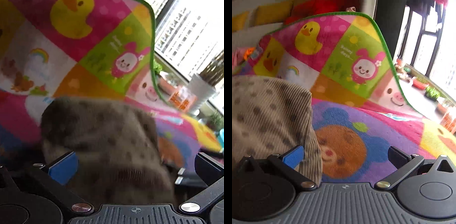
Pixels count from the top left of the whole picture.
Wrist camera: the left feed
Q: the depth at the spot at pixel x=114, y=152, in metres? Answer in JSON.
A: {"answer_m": 0.182}
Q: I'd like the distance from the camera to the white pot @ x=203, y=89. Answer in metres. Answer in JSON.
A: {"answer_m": 1.669}
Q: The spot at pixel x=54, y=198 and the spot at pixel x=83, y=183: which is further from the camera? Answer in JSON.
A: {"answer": "spot at pixel x=83, y=183"}
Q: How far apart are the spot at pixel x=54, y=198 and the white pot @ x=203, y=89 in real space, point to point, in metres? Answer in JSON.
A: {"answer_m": 1.864}
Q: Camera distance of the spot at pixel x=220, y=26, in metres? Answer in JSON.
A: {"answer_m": 1.857}
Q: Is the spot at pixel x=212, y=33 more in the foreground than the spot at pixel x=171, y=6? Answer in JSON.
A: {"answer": true}
